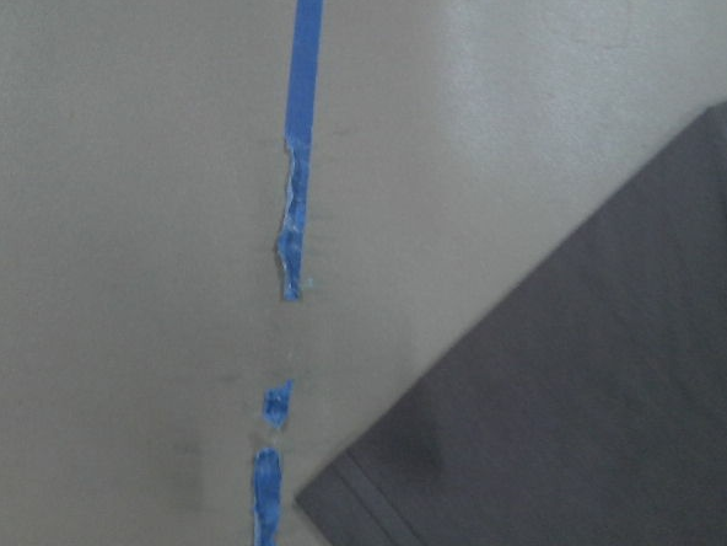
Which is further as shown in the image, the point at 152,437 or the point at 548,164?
the point at 548,164

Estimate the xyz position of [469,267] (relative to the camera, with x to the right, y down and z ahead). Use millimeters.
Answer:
(39, -2, 208)

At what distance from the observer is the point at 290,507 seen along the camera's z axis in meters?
0.186

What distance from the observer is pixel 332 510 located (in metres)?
0.187

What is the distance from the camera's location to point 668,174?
0.223 meters

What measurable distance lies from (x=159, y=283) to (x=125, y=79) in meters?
0.077

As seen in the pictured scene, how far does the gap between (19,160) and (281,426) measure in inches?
5.08

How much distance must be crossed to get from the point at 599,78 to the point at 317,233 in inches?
5.15

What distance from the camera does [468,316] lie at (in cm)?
20.4

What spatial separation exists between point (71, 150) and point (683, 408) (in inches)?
9.34

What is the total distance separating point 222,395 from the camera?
191 millimetres

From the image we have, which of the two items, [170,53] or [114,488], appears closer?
[114,488]

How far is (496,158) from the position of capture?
0.217m

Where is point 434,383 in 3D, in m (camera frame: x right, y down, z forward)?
(0.025, 0.038, 0.198)

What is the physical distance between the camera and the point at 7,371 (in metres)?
0.186

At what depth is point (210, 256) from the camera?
0.655 ft

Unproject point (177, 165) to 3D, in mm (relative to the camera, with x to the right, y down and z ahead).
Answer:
(-66, -38, 205)

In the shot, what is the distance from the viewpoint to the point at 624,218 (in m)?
0.218

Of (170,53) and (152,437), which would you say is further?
(170,53)

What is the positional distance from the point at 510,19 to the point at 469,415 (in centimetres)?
15.6

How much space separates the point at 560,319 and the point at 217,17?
6.71 inches
